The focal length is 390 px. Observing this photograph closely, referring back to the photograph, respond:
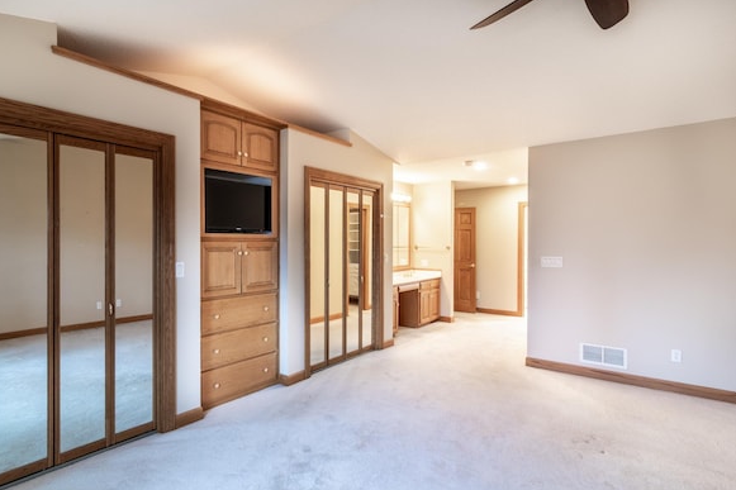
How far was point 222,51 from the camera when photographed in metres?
3.21

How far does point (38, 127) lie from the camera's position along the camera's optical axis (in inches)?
89.6

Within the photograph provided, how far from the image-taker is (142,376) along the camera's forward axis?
277 centimetres

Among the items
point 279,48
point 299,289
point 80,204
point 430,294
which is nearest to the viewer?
point 80,204

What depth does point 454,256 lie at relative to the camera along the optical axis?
770cm

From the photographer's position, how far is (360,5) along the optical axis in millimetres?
2742

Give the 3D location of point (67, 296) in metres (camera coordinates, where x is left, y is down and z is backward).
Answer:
(1.88, 0.33, -2.42)

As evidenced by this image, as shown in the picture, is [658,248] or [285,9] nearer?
[285,9]

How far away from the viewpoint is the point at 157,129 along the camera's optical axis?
111 inches

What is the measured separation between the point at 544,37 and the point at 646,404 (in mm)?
3157

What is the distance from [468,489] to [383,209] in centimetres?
341

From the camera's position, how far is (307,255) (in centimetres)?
399

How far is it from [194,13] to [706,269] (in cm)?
465

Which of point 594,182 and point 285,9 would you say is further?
point 594,182

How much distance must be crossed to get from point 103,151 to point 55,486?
6.63 ft

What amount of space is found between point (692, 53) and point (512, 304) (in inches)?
207

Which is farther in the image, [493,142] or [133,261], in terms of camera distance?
[493,142]

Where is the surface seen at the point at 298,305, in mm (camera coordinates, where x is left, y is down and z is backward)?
(698, 611, -3915)

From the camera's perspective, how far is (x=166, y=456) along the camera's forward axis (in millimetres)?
2500

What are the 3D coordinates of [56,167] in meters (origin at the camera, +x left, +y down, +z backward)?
(1.89, -0.47, -2.36)

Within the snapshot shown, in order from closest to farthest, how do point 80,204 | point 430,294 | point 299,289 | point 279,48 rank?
point 80,204 → point 279,48 → point 299,289 → point 430,294

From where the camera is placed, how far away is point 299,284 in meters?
3.92

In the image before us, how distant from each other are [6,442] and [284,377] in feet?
6.71
